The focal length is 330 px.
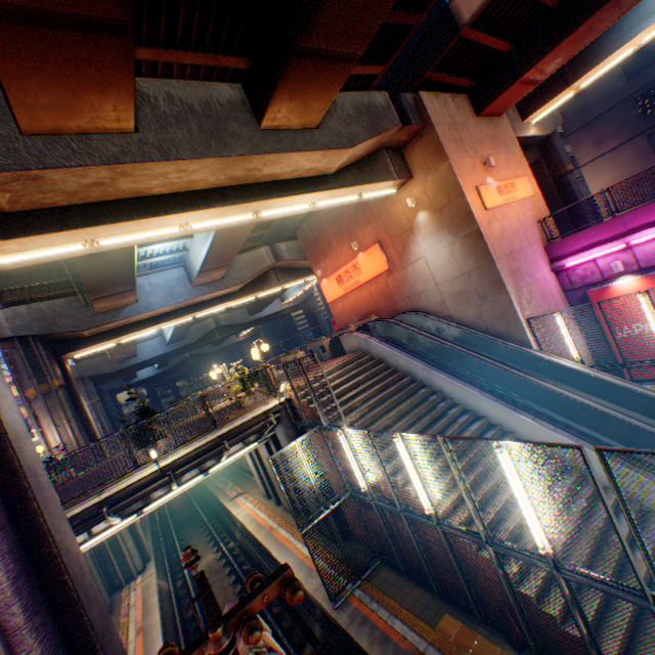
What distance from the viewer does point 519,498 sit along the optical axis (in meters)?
5.45

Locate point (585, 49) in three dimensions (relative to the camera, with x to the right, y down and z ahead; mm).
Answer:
(12187, -13104, 15445)

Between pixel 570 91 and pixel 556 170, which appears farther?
pixel 556 170

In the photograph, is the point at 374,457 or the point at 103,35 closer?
the point at 103,35

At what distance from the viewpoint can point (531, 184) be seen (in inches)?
648

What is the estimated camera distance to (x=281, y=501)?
17.2m

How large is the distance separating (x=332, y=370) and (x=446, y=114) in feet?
39.3

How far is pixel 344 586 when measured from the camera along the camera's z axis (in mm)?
10336

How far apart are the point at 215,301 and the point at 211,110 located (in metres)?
15.7

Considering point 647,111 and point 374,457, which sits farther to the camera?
point 647,111

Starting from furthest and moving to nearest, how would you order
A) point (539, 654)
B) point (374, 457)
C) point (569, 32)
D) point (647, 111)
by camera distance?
point (647, 111) > point (569, 32) > point (374, 457) > point (539, 654)

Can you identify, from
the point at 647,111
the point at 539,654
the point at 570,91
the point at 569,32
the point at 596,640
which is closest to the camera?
the point at 596,640

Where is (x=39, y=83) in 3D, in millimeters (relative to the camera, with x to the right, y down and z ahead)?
(-5151, -4364, 5855)

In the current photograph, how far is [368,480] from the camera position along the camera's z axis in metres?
9.61

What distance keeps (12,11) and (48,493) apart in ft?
28.8

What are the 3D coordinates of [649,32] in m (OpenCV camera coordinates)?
(14.04, -12.88, 14.29)

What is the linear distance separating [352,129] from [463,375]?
1013cm

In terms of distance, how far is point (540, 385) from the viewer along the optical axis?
10992 millimetres

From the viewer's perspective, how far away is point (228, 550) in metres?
17.9

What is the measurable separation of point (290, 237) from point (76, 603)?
77.1 feet

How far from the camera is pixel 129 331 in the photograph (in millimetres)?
20234

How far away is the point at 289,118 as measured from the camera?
379 inches

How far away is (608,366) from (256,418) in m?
12.9
